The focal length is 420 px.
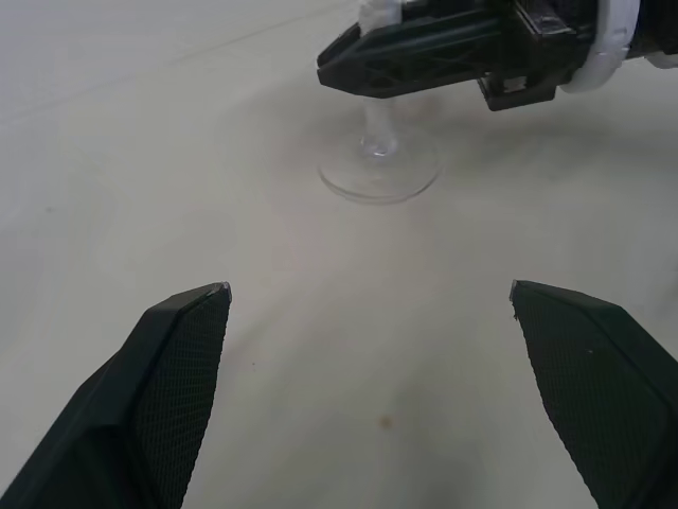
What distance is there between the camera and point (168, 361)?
6.8 centimetres

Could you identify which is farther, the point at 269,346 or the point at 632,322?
the point at 269,346

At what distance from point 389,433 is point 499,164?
15.1 centimetres

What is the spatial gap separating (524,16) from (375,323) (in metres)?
0.123

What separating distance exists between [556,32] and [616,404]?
5.19 inches

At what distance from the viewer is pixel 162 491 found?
65 millimetres

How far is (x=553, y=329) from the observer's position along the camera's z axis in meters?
0.085

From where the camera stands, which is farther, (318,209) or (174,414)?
(318,209)

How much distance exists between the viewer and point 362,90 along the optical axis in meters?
0.178

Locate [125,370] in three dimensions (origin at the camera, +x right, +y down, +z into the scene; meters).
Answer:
(-0.033, 0.018, 0.064)

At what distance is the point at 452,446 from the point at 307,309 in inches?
2.87

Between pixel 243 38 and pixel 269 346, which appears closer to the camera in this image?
pixel 269 346

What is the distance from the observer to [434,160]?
0.223 metres

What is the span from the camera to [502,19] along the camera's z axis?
14.8 cm

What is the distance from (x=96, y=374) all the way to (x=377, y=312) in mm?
116

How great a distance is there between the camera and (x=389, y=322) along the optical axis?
6.52 inches

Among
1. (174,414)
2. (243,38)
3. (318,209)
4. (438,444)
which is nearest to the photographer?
(174,414)

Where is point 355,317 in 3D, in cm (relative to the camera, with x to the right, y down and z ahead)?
(0.7, 2.5, 16.8)

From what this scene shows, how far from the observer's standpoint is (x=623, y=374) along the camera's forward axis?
0.065 meters

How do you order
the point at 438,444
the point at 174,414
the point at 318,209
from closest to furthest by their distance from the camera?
the point at 174,414 < the point at 438,444 < the point at 318,209

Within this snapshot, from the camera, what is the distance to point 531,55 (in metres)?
0.150

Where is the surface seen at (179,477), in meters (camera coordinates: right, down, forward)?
(-0.027, 0.038, 0.070)
